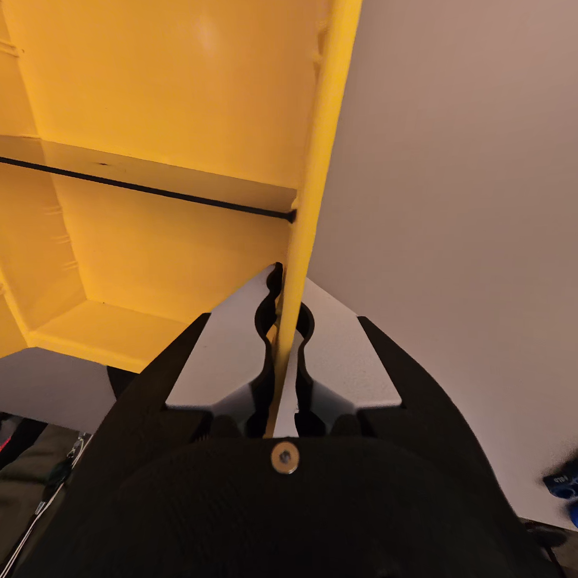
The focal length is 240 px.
Find the real distance, not the image one, between point (311, 147) and point (329, 239). (in cm) Reply in plain English.
~9.5 cm

Find the real distance, not the image one, between point (175, 401) and point (519, 112). (in cm) Reply in plain English.
~19.7 cm

Find the real distance, not the image one, between point (480, 207) and point (425, 172). (in cm) Reply in plain English.
~3.9 cm

Which is the more distant of point (311, 147) and point (425, 172)? Reply in plain English.
That's point (425, 172).

How far into the scene is point (519, 112), counting from the camera (cm)? Reply in plain English.
It's roughly 12.2 cm from the lens.

